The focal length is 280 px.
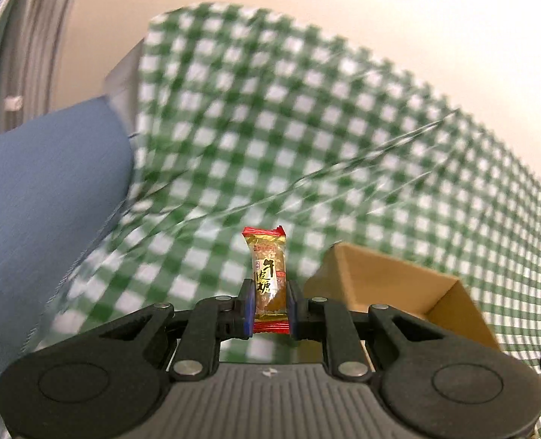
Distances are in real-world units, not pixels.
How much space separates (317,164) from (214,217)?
0.798ft

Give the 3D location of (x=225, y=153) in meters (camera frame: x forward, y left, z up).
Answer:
(0.527, 0.087, 0.128)

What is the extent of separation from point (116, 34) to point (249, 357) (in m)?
0.842

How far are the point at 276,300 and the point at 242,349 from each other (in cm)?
23.3

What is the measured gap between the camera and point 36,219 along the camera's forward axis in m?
0.198

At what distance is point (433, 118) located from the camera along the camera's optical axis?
1.832 feet

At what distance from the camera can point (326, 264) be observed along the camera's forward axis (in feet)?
1.235

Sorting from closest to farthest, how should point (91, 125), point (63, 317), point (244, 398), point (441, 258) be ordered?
point (244, 398)
point (63, 317)
point (91, 125)
point (441, 258)

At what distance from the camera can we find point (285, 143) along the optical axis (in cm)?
54.3

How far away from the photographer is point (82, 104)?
38.1 cm

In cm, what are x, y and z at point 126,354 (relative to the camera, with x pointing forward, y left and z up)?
(5.9, 3.7, -3.5)

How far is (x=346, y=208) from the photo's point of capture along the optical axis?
0.553 meters

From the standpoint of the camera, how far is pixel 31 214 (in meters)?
0.194

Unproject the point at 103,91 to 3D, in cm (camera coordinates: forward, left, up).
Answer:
(43.5, 32.9, 25.0)

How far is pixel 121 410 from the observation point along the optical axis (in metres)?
0.040

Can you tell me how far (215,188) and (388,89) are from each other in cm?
43.4

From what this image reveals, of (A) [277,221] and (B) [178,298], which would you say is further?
(A) [277,221]

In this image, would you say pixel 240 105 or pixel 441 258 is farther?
pixel 441 258

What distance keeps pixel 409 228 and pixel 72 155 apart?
631mm

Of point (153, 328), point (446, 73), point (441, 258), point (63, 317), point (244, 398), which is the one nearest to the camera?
point (244, 398)

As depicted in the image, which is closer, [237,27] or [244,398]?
[244,398]

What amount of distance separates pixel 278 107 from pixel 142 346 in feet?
1.707

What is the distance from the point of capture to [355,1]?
0.545 m
